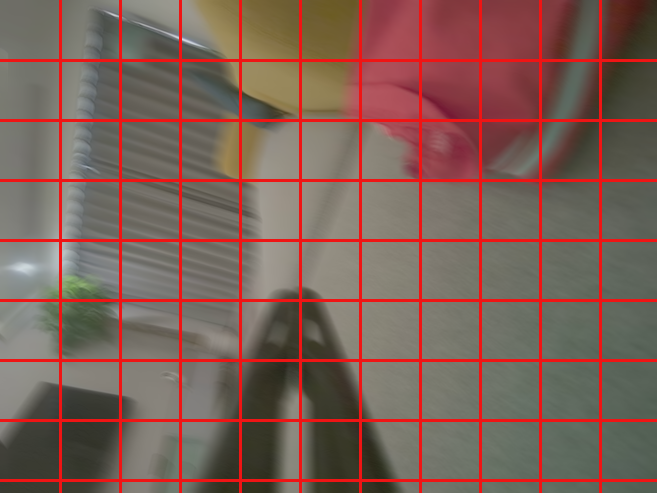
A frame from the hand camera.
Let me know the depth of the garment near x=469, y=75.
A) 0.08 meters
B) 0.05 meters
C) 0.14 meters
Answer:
C) 0.14 meters
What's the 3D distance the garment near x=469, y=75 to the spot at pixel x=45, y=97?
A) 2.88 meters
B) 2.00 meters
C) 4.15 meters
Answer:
C) 4.15 meters
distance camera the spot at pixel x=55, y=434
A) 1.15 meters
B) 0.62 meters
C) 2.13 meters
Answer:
C) 2.13 meters
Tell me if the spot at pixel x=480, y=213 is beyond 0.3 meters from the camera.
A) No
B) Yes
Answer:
A) No
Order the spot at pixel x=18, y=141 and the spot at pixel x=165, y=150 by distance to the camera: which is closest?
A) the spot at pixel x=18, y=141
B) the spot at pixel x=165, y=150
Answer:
A) the spot at pixel x=18, y=141
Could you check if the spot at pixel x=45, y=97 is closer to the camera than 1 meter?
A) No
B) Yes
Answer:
A) No
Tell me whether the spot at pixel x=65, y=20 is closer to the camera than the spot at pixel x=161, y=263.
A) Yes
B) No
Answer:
A) Yes
